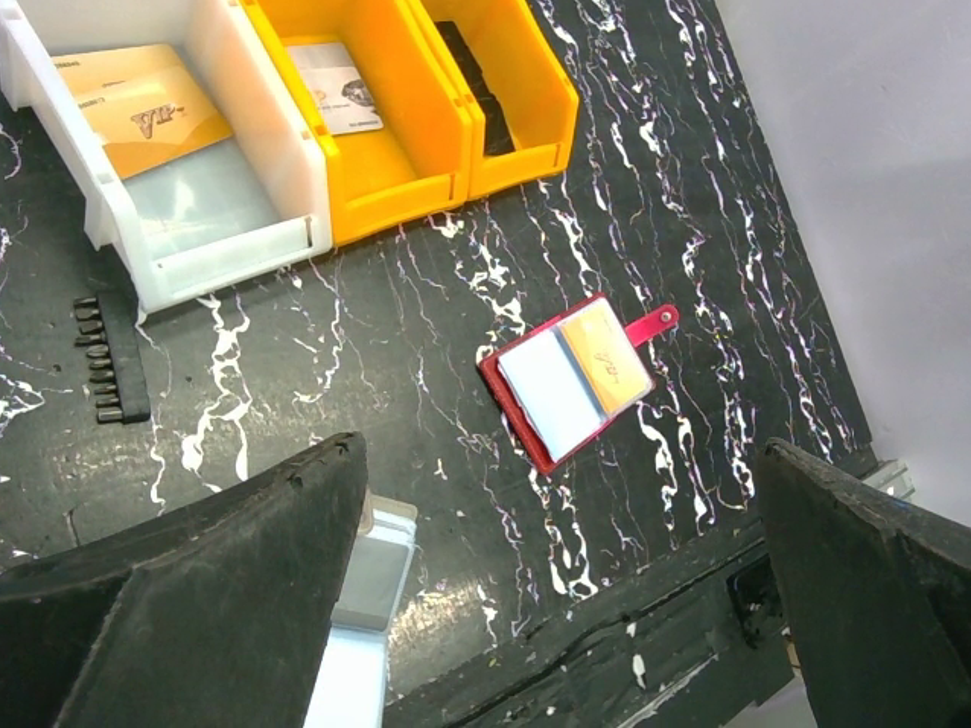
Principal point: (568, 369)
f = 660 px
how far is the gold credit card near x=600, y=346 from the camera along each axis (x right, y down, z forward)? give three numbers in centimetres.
2.8, -1.9, 57.7
